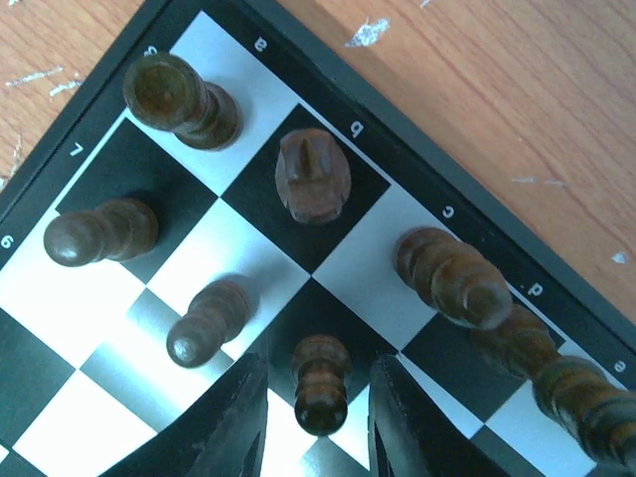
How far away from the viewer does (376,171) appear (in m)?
0.099

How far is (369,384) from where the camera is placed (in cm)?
10.6

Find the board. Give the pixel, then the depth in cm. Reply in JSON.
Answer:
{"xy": [248, 238], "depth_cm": 10.2}

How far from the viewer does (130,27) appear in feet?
0.316

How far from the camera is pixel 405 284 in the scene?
10.2 centimetres

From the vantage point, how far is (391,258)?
0.334 feet

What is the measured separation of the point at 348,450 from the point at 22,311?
0.098 metres

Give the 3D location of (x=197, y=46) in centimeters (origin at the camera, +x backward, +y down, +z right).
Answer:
(-9.6, -4.8, -3.0)

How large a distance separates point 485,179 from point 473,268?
60 mm

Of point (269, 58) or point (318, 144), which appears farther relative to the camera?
point (269, 58)

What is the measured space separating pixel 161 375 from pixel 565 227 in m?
0.125

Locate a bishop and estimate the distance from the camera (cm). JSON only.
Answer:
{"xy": [452, 278], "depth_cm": 6.6}

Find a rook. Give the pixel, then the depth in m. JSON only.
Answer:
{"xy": [179, 99], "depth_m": 0.069}

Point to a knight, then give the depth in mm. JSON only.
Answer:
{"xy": [312, 176], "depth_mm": 64}

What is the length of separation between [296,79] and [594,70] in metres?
0.086

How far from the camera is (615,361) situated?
0.339ft

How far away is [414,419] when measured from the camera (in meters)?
0.061

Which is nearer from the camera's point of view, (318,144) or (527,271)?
(318,144)

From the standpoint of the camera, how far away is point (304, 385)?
85mm

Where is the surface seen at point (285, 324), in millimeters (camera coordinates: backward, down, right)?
(-104, 23, -9)

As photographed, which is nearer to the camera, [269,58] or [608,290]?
[269,58]
